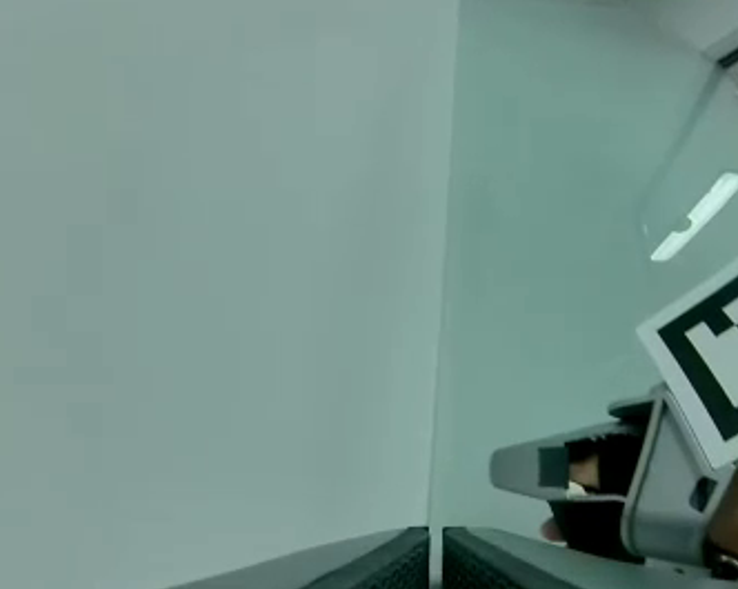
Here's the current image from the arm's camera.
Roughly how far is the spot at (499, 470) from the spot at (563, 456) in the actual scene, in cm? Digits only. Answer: 4.8
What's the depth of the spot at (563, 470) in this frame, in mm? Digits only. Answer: 137
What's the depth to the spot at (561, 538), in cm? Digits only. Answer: 14.4
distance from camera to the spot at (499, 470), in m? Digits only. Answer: 0.175
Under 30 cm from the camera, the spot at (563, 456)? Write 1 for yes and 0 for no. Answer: 1
